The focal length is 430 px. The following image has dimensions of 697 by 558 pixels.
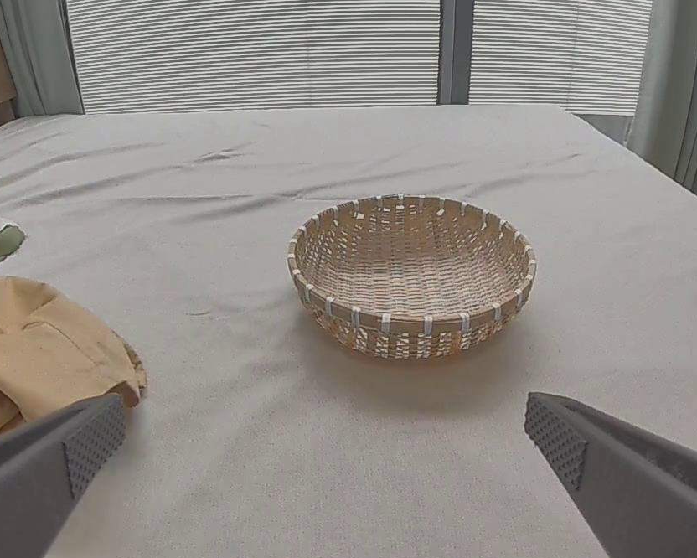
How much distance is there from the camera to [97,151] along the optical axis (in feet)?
3.208

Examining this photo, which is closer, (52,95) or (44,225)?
(44,225)

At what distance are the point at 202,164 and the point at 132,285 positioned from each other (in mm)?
422

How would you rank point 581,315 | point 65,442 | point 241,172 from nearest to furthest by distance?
point 65,442 → point 581,315 → point 241,172

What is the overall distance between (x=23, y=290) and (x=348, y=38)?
1254 mm

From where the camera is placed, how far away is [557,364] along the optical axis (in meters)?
0.432

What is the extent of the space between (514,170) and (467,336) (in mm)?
566

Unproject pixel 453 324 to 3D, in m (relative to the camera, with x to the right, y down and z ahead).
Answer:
(0.093, 0.042, 0.385)

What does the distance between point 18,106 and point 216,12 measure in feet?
2.759

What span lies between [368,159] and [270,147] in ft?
0.818

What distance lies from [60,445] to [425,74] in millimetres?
1539

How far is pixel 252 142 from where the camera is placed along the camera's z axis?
1009 millimetres

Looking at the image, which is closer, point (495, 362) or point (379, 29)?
point (495, 362)

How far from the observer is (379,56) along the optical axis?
134.3cm

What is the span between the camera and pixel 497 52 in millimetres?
1246

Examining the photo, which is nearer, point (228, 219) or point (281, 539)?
point (281, 539)

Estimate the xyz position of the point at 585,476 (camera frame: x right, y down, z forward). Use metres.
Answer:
(0.049, 0.043, 0.084)

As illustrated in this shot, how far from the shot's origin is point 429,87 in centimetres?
141.3

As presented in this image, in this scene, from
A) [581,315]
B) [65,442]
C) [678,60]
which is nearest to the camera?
[65,442]

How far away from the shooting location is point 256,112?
4.105ft

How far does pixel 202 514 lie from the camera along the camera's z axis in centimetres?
32.5

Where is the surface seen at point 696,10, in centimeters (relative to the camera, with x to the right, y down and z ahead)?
(117.4, -80.1, 101.7)

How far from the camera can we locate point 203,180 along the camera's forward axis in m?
0.826
